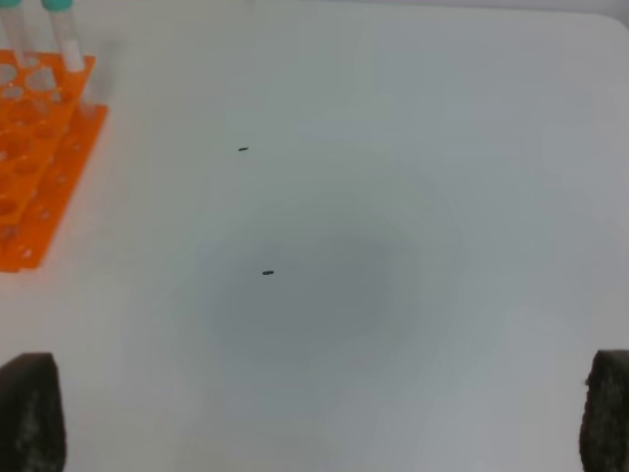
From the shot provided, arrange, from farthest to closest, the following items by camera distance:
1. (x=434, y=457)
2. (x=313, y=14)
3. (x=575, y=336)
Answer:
(x=313, y=14), (x=575, y=336), (x=434, y=457)

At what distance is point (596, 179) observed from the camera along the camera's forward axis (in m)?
0.544

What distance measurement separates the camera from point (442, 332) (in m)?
0.450

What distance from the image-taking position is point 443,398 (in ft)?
1.379

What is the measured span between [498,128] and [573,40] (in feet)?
0.518

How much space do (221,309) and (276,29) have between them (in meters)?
0.325

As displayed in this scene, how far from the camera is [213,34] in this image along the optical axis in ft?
2.158

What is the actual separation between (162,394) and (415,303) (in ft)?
0.563

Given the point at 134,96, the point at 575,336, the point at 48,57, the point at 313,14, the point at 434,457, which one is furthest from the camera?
the point at 313,14

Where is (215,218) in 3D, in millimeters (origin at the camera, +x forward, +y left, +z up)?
(507, 72, 13)

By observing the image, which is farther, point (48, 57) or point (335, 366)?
point (48, 57)

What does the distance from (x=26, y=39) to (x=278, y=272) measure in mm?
254

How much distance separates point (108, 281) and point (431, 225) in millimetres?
230

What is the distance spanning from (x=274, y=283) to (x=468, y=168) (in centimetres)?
18.6

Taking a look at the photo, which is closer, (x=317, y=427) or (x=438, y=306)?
(x=317, y=427)

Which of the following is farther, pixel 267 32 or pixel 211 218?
pixel 267 32

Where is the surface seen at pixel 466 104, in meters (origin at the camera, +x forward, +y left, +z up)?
(0.599, -0.130, 0.112)

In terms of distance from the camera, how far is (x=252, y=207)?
20.27 inches

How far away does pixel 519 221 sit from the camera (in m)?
0.514

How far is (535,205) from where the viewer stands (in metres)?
0.524

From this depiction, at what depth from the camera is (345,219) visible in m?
0.511

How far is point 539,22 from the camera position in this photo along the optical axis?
0.685m

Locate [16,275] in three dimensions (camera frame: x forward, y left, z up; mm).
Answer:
(470, 200, -27)
